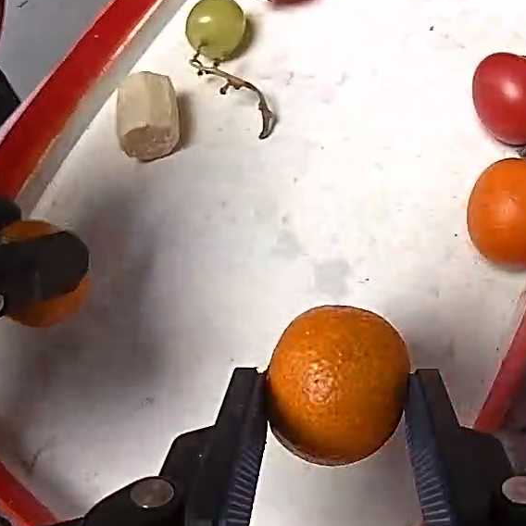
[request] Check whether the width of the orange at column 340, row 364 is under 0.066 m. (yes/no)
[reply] Yes
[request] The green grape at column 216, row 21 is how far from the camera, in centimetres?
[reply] 21.9
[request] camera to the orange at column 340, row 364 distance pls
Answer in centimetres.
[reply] 11.4
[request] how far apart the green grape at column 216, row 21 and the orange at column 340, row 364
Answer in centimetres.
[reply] 16.4
